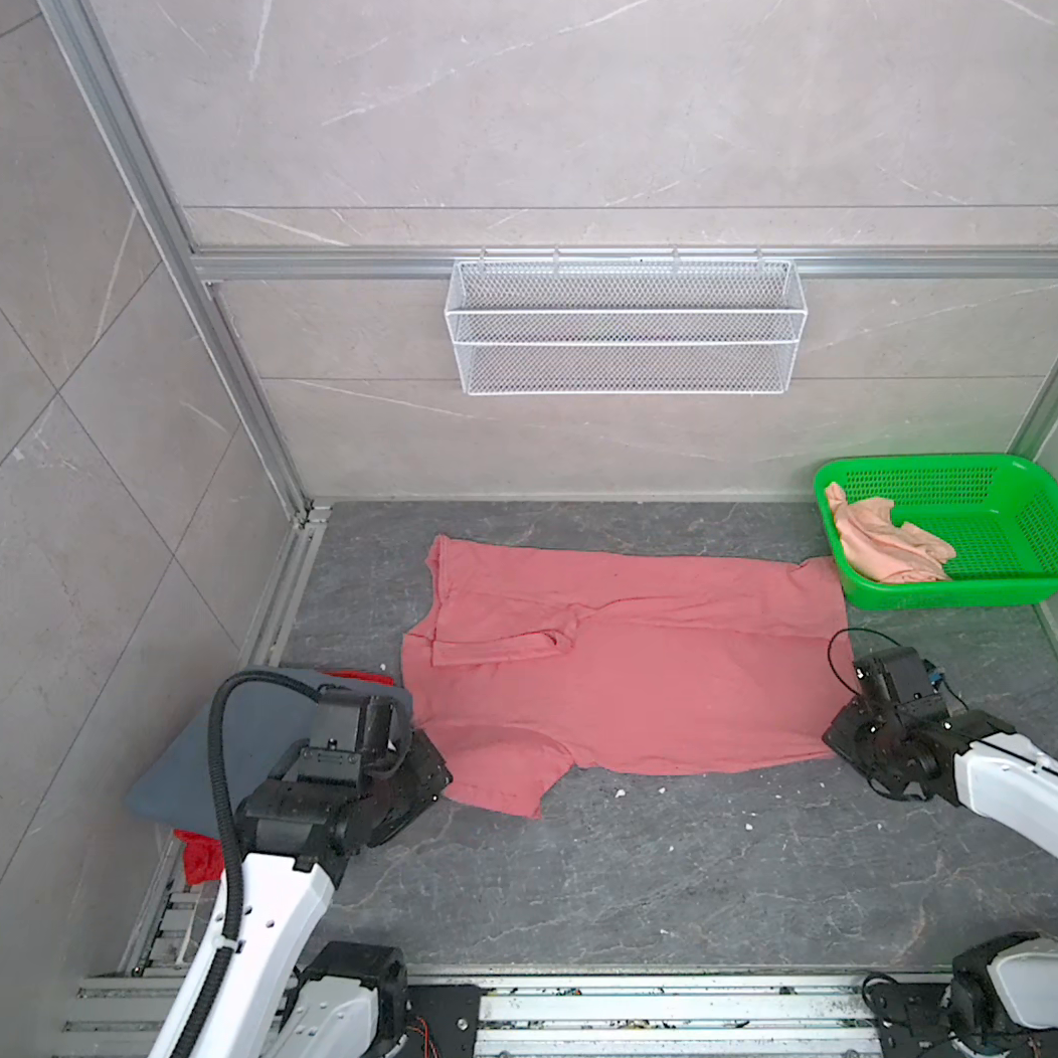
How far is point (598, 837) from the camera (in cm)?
87.7
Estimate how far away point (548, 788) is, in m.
0.902
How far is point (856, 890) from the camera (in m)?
0.836
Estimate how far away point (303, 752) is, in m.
0.585
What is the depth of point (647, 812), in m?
0.897
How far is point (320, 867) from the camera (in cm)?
50.6
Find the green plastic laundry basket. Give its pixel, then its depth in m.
(904, 533), 1.133 m
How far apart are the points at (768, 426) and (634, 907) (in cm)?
72.5
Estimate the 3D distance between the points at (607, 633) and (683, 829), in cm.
30.0
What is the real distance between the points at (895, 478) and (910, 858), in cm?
58.4
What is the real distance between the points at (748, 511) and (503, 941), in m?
0.737
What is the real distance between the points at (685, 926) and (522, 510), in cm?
67.7
